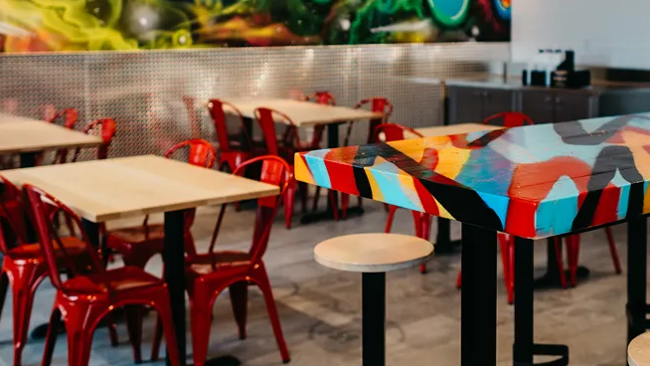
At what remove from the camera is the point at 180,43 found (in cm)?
721

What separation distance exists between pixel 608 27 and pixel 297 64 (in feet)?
9.99

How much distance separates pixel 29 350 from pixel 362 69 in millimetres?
4857

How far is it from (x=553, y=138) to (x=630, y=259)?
34.0 inches

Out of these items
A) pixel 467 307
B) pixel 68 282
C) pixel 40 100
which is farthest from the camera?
pixel 40 100

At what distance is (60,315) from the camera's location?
12.2 ft

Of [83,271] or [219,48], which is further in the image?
[219,48]

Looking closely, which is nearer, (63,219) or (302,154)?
(302,154)

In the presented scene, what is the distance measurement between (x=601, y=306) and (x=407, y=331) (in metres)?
1.03

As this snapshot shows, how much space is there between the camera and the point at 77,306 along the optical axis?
3.39 metres

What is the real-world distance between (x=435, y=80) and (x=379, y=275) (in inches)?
250

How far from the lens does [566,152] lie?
243 centimetres

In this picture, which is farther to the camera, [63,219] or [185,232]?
[63,219]

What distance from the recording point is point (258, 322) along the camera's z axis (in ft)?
14.3

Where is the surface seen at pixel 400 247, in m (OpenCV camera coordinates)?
(0.23, 0.20, 2.75)

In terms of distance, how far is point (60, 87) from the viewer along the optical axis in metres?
6.56

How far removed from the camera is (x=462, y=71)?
9020 mm

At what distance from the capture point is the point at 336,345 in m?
4.00

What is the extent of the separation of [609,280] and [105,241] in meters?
2.67

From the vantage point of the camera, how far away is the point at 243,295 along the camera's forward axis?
13.3 feet

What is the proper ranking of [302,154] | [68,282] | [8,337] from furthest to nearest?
[8,337]
[68,282]
[302,154]

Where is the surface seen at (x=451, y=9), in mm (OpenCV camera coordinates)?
(1290, -1767, 8877)

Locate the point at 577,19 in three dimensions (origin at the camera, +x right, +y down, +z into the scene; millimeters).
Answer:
(2528, -1634, 8615)
